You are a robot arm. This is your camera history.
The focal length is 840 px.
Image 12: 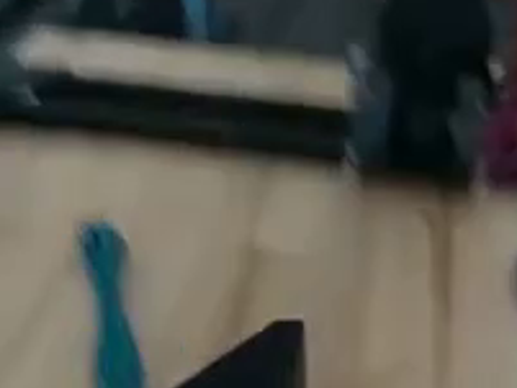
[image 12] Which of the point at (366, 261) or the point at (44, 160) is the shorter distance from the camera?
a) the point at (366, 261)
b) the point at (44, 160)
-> a
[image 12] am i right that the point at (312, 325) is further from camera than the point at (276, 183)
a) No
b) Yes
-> a
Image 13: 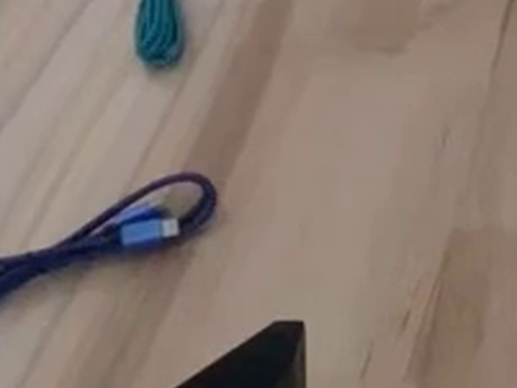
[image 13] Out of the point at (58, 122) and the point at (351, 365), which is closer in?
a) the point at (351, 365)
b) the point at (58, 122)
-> a
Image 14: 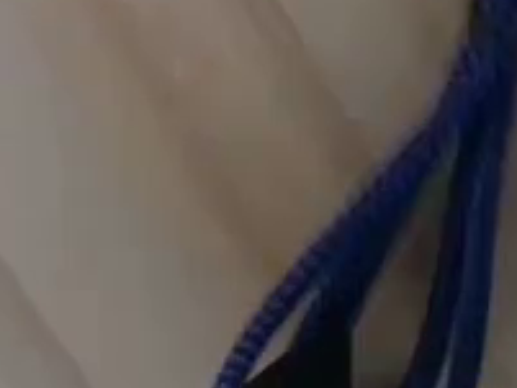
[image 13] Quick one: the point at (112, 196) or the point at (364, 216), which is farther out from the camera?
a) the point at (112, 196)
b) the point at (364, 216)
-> a
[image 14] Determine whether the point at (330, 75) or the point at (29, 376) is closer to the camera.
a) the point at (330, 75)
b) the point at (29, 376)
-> a
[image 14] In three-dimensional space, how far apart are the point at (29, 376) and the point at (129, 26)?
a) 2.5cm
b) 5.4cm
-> b
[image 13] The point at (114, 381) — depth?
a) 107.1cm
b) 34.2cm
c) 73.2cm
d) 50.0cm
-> b
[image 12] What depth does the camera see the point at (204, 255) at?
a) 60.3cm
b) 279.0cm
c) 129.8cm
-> a
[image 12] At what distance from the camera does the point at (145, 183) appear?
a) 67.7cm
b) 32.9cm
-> a
